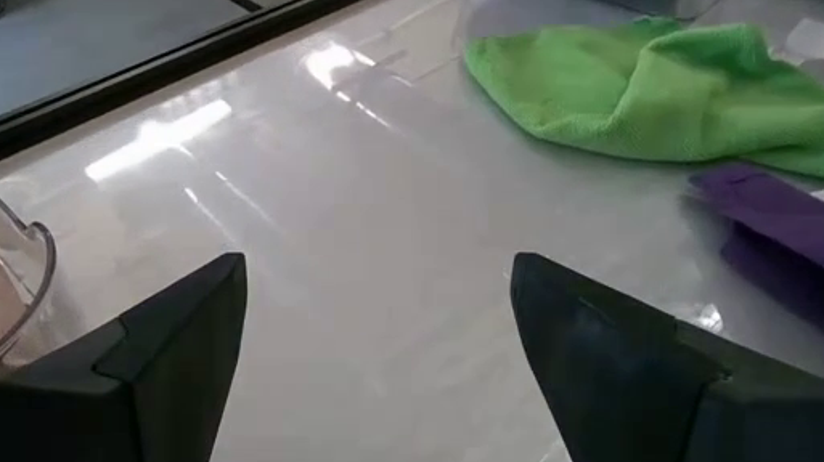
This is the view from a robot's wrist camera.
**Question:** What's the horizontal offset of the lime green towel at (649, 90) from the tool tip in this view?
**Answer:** 17.5 cm right

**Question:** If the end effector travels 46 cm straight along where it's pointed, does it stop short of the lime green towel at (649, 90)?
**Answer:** No

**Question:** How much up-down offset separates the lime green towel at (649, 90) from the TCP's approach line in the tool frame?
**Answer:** 0.6 cm up

